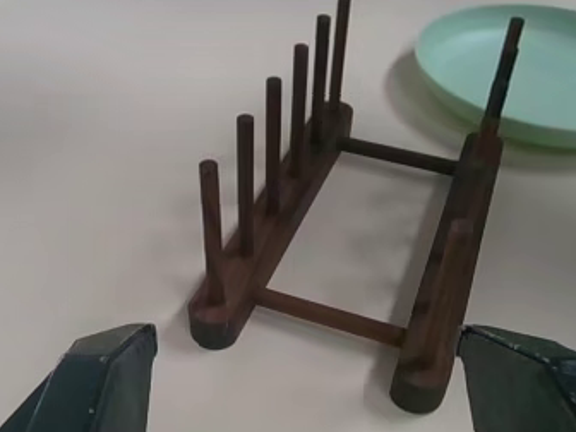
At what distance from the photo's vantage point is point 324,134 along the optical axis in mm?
401

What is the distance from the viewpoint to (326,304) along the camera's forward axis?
31.5 centimetres

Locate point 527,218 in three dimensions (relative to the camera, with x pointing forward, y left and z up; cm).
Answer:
(37.3, -12.9, -0.2)

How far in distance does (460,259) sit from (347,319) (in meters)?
0.060

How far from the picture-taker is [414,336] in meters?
0.277

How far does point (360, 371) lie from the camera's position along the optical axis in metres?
0.284

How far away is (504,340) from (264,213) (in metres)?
0.255

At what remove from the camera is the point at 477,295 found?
32.4 cm

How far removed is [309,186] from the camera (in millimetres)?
373

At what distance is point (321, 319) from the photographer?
29.9 cm

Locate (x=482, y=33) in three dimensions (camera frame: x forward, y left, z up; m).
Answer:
(0.533, -0.146, 0.136)

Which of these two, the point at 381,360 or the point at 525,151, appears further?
the point at 525,151

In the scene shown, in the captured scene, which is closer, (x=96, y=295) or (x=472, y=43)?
(x=96, y=295)

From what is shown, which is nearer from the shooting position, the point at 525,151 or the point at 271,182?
the point at 271,182

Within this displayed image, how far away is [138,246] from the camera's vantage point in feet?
1.119

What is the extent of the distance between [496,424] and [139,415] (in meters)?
0.049

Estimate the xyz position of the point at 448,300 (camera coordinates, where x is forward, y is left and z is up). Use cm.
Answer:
(29.0, -6.8, -3.7)

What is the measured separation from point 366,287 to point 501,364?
233mm

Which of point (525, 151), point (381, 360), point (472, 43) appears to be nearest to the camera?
point (381, 360)

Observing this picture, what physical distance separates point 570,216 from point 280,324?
178 mm

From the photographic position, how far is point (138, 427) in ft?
0.281

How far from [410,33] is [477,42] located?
0.051 m

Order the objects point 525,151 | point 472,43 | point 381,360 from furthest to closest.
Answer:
point 472,43
point 525,151
point 381,360
